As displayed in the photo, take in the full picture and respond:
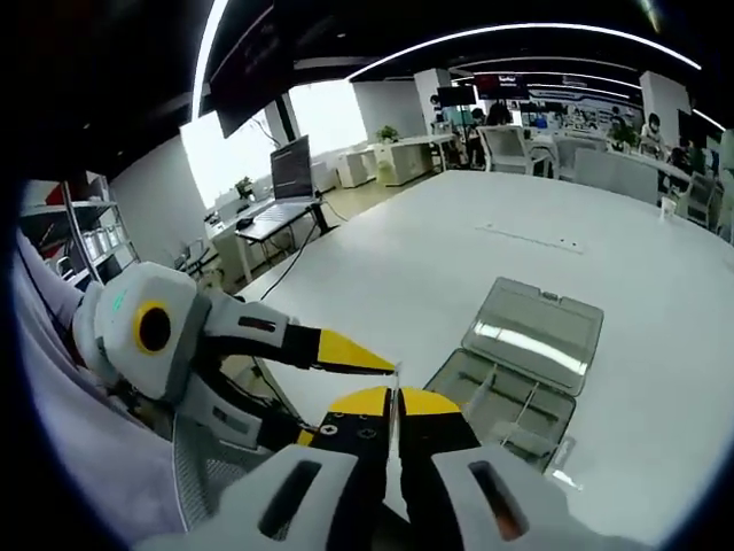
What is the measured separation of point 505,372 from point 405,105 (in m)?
6.768

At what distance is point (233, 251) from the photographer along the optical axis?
224.8 cm

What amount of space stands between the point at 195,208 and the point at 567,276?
482.1 cm

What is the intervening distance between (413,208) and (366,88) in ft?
18.420

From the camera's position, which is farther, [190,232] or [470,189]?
[190,232]

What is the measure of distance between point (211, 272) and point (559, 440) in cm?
426.2

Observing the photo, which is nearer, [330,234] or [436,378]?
[436,378]

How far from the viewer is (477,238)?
565 mm

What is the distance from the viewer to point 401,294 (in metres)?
0.463

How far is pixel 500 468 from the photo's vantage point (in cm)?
4.4

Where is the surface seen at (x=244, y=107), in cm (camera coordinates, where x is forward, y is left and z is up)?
(62.0, 52.9, 65.1)

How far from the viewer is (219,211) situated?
6.713 feet

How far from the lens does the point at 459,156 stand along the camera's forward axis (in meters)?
3.977

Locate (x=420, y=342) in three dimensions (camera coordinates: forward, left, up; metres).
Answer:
(0.357, -0.053, -0.095)

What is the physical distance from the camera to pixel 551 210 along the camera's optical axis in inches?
23.67

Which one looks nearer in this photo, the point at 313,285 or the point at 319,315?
the point at 319,315

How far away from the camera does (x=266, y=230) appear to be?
0.731 m

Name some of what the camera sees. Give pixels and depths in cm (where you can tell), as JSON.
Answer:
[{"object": "clear plastic box", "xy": [522, 373]}, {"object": "white counter", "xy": [482, 247], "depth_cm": 52.5}, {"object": "thin clear divider", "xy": [391, 416]}]
